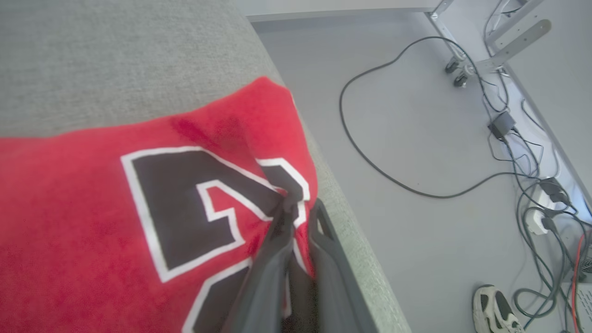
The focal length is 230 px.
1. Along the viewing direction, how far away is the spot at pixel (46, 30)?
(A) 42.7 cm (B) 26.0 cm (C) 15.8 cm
(C)
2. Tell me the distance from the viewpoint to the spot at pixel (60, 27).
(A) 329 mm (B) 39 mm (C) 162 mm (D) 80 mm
(C)
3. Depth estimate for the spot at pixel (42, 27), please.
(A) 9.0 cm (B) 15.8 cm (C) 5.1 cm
(B)
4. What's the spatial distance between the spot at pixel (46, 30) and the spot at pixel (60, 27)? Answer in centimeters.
0.9 cm
